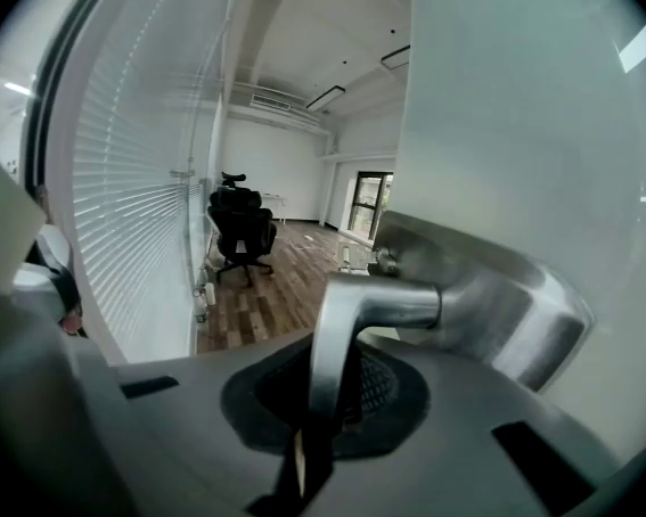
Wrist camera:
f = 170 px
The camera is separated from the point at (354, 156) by 11.7 feet.
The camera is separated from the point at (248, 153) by 13.1 feet.
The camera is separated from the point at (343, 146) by 14.2 feet.
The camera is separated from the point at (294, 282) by 6.7 feet.
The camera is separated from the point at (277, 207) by 16.1 feet.
